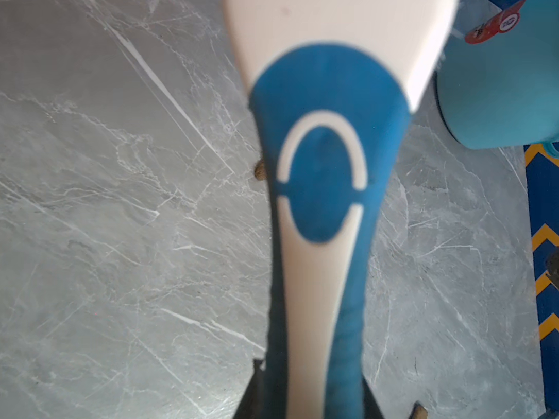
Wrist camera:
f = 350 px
The z-distance from the camera to the spot at <125, 3> is 26.3 cm.
For the spot at <129, 227> versus the spot at <468, 309>, closer to the camera is the spot at <129, 227>.
Between the spot at <117, 134> and the spot at <11, 350>, the distance is 14.0 cm.
Looking through the camera, the spot at <3, 115> is about 22.6 cm away.
Comparing the spot at <233, 206> with the spot at <117, 134>, the nearer to the camera is the spot at <117, 134>.
From the viewpoint of this photo, the spot at <11, 350> is 22.4 cm away.
The spot at <125, 3> and the spot at <3, 115> are 11.1 cm apart.
